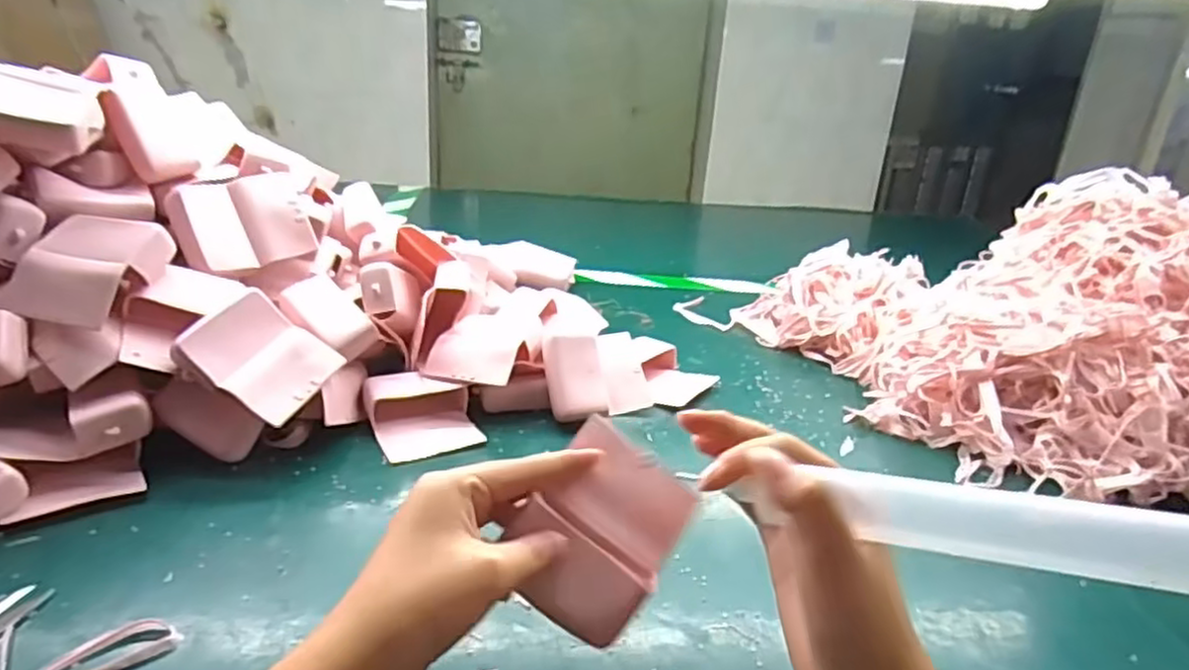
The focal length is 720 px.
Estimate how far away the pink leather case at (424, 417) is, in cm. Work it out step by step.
Opposite edges: (367, 418), (468, 391)
Physical size ~ 7.8 cm
Size in pixels = sqrt((468 - 367)**2 + (418 - 391)**2) = 105 px
Distance from the camera = focal length * physical size / size in pixels = 720 * 7.8 / 105 = 53.5 cm
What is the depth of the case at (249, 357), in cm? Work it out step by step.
Opposite edges: (204, 316), (309, 400)
Physical size ~ 9.2 cm
Size in pixels = sqrt((309 - 204)**2 + (400 - 316)**2) = 134 px
Distance from the camera = focal length * physical size / size in pixels = 720 * 9.2 / 134 = 49.4 cm
